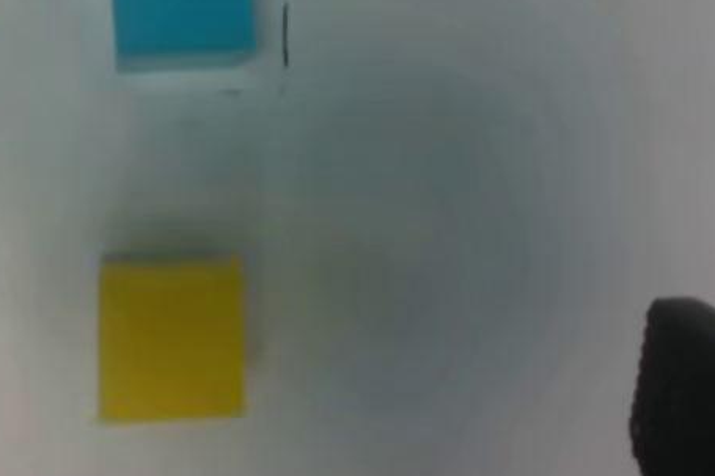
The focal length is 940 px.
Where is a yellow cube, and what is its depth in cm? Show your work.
Position in the image: (170, 316)
Opposite edges: (171, 263), (171, 418)
Size in pixels = 418 - 263 = 155 px
Real size ≈ 4.2 cm
Depth = focal length × real size / size in pixels = 940 × 4.2 / 155 = 25.5 cm
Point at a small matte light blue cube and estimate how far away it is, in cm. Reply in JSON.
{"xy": [184, 10], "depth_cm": 26.6}
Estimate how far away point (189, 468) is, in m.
0.29
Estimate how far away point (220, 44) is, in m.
0.27
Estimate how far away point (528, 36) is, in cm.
31.4
